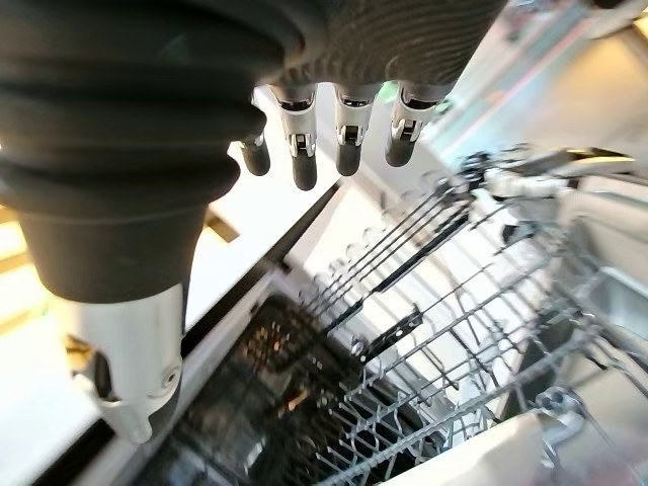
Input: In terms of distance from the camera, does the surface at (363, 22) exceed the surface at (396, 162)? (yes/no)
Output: No.
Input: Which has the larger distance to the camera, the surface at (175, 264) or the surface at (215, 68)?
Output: The surface at (175, 264).
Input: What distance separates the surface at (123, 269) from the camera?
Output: 6.5cm.
